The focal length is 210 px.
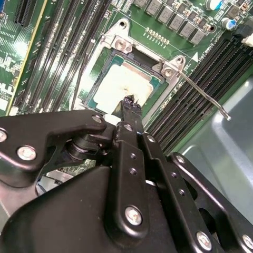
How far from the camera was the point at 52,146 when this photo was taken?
0.09 m

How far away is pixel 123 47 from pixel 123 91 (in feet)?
0.12

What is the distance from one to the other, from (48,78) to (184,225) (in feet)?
0.51

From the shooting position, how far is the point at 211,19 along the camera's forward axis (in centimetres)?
16.2

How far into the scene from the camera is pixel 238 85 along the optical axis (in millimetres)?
194

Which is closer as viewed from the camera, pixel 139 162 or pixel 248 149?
pixel 139 162

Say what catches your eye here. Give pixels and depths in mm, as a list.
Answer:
- thin locking lever [204, 95]: 193 mm

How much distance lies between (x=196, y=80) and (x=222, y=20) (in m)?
0.05

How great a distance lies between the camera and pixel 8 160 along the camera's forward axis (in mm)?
61

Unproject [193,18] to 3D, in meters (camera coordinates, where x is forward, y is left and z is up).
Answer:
(0.159, -0.050, 0.082)

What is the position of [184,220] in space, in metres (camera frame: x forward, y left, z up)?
(0.072, -0.020, -0.032)

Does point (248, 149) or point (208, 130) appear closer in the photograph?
point (248, 149)

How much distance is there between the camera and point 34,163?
6.5 centimetres

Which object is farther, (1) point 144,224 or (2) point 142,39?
(2) point 142,39

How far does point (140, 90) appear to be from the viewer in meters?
0.18

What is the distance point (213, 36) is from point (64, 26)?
0.12m

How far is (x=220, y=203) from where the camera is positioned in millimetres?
102

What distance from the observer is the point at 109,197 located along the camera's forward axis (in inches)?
2.77
